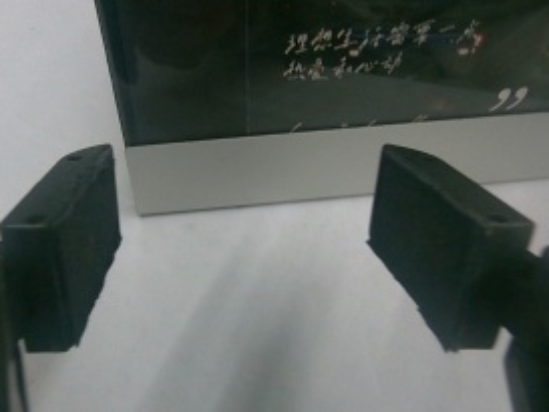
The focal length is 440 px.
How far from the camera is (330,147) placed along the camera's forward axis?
0.143 metres

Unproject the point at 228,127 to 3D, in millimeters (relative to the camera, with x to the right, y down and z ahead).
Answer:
(-14, -24, 133)

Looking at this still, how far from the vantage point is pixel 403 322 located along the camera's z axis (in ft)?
0.457

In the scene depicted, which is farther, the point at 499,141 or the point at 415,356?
the point at 499,141

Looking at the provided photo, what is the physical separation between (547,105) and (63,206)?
153 millimetres

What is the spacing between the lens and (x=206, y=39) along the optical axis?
0.369 ft

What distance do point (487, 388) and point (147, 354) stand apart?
3.80 inches

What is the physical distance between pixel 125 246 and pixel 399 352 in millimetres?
92

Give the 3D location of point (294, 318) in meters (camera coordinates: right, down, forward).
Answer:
(0.006, 0.034, 0.136)

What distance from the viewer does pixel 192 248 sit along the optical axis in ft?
0.479

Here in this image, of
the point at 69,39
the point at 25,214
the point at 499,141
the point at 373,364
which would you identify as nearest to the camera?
the point at 25,214

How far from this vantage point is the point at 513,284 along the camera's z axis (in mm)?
78

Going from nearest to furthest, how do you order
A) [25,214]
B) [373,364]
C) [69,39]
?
[25,214] < [373,364] < [69,39]

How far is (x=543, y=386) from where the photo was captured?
0.067 metres

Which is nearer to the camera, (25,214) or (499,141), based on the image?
(25,214)

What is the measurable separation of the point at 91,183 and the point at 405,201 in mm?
64

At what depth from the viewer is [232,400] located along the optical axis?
0.121 m

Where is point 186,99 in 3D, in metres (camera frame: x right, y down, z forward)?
(-0.026, -0.031, 0.123)

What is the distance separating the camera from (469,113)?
0.150 m

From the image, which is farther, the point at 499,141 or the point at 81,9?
the point at 81,9

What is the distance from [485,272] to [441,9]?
0.263ft

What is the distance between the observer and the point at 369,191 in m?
0.163
